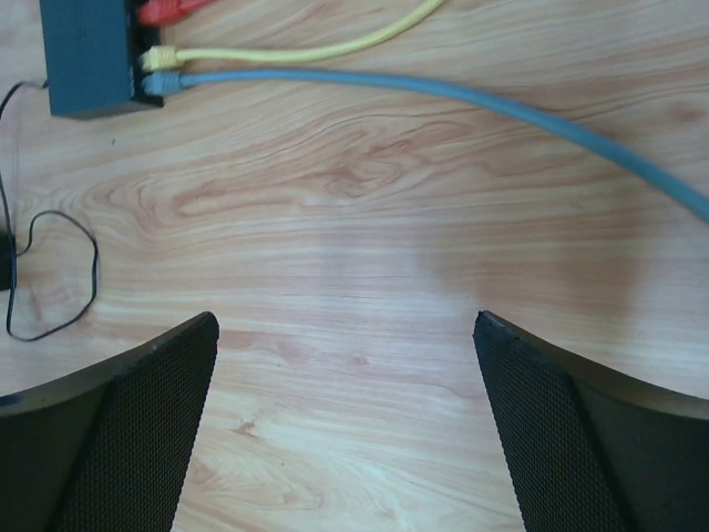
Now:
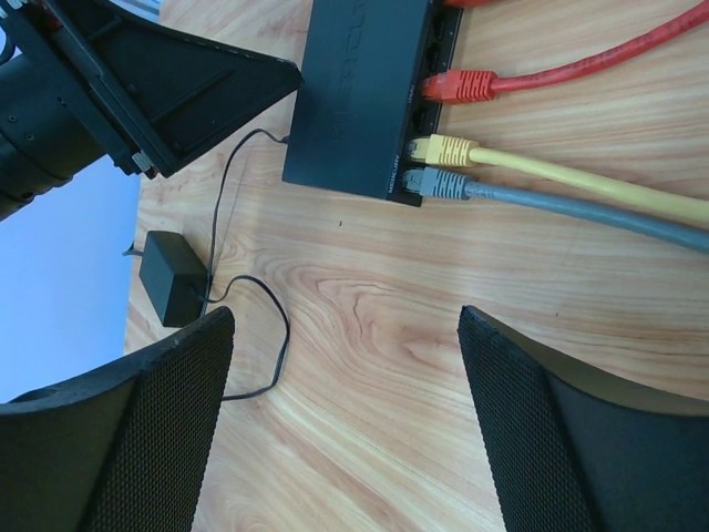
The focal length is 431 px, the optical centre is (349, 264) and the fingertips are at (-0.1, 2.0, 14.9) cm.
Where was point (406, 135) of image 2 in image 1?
[133, 53]
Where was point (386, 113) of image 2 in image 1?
[114, 39]
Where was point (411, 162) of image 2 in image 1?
[143, 72]
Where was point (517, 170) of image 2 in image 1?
[209, 58]
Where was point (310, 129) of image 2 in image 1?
[61, 67]
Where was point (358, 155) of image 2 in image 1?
[104, 77]
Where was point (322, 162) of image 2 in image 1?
[79, 90]
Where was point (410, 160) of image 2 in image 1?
[142, 71]
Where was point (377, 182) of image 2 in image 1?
[121, 93]
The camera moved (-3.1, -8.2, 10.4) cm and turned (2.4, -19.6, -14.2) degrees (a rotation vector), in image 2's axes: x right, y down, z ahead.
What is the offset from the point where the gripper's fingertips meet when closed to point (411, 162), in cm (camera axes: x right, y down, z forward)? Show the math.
In image 1: (143, 72)
Lens distortion: small
With the camera's turn undone = (143, 72) rotated by (-2.4, 19.6, 14.2) degrees = (349, 84)
Disparity in y = 84 - 162 = -78 px
Pixels from centre = 84 - 264 = -180 px
Depth = (focal length * move down - pixels from centre * move ahead) / disparity = (431 * (-8.2) - (-180) * 10.4) / (-78) = (-3534.2 - (-1872)) / (-78) = -1662.2 / (-78) = 21.3 cm
Right of the camera = (x - centre x) * depth / focal length = (411 - 349) * 21.3 / 431 = 3.1 cm
Down from the camera = (y - centre y) * depth / focal length = (162 - 264) * 21.3 / 431 = -5.0 cm
From the fingertips = (right, down, depth) - fingertips = (3.1, -5.0, 21.3) - (-0.1, 2.0, 14.9) = (3.2, -7.0, 6.4) cm
Between the fingers? no
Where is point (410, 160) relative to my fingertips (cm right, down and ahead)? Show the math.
In image 1: (142, 71)
Lens distortion: small
With the camera's turn undone = (142, 71) rotated by (-2.4, 19.6, 14.2) degrees = (349, 83)
Disparity in y = 83 - 160 = -77 px
Pixels from centre = 83 - 264 = -181 px
Depth = (focal length * move down - pixels from centre * move ahead) / disparity = (431 * (-8.2) - (-181) * 10.4) / (-77) = (-3534.2 - (-1882.4)) / (-77) = -1651.8 / (-77) = 21.5 cm
Right of the camera = (x - centre x) * depth / focal length = (410 - 349) * 21.5 / 431 = 3.0 cm
Down from the camera = (y - centre y) * depth / focal length = (160 - 264) * 21.5 / 431 = -5.2 cm
From the fingertips = (right, down, depth) - fingertips = (3.0, -5.2, 21.5) - (-0.1, 2.0, 14.9) = (3.1, -7.2, 6.6) cm
Between the fingers? no
